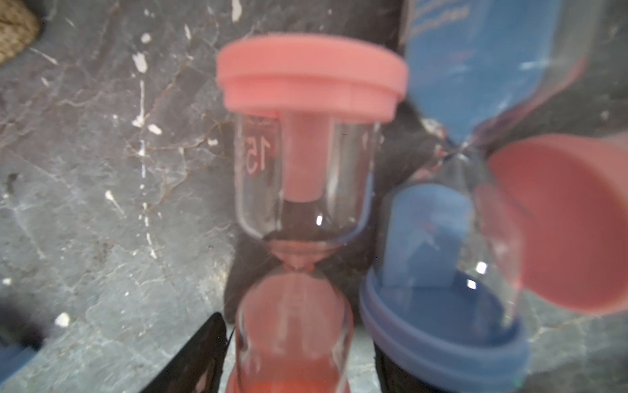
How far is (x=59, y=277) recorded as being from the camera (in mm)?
93

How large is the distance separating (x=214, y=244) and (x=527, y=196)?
105mm

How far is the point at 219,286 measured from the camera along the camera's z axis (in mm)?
95

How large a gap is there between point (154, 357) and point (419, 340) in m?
0.120

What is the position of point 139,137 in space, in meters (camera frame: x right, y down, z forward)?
(-0.064, -0.020, 0.079)

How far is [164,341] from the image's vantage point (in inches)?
3.99

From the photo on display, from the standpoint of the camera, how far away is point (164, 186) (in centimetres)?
8.4

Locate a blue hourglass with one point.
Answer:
(443, 254)

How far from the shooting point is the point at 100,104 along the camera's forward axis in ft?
0.250

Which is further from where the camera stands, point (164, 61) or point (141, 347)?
point (141, 347)

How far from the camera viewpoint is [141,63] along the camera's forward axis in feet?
0.241

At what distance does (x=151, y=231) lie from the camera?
8.8 centimetres

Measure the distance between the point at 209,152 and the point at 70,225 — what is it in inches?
2.63

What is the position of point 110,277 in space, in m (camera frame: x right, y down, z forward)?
(-0.089, 0.033, 0.093)

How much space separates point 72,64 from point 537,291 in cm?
16.4

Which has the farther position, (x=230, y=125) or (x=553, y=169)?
(x=230, y=125)

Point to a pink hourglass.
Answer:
(301, 168)

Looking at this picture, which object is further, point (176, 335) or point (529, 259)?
point (176, 335)

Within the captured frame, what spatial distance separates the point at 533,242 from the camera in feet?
0.219
